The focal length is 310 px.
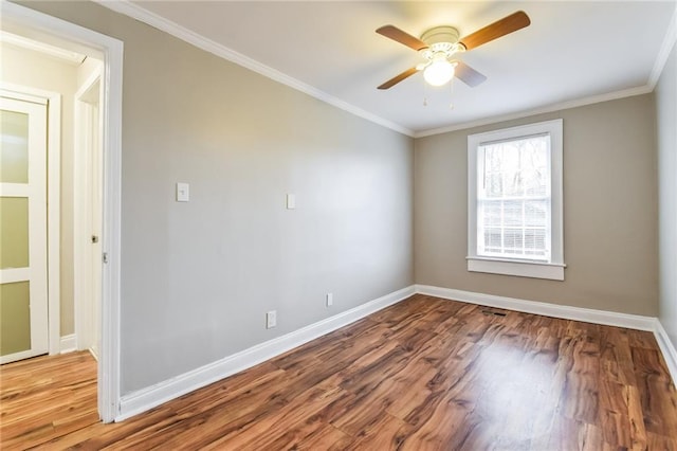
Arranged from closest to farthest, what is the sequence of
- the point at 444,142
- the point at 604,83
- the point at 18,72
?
the point at 18,72 → the point at 604,83 → the point at 444,142

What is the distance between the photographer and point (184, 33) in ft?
6.89

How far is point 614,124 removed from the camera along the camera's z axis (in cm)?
329

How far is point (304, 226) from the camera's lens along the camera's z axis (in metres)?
2.96

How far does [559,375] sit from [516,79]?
2549 millimetres

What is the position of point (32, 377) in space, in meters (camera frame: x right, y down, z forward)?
(-2.27, 1.13, 2.30)

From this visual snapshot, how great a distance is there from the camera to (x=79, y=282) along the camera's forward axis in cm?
277

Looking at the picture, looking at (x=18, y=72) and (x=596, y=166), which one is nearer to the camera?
(x=18, y=72)

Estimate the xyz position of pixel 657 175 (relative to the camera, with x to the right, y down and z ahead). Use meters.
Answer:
(3.08, -0.48, 2.99)

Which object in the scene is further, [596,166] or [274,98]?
[596,166]

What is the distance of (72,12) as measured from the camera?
168 centimetres

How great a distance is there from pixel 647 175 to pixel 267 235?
12.5 feet

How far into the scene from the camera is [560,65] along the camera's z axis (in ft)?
8.59

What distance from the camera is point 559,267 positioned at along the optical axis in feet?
11.8

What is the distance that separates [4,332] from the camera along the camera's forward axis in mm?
2504

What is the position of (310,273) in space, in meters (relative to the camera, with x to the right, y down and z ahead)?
(-0.27, 0.47, 3.03)

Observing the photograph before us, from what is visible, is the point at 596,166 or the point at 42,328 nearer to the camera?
the point at 42,328

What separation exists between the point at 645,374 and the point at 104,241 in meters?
3.82

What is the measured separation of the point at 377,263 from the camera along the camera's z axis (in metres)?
3.99

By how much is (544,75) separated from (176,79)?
121 inches

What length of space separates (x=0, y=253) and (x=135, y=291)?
159cm

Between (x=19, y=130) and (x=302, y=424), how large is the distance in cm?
319

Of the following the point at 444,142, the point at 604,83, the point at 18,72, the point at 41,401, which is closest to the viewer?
the point at 41,401
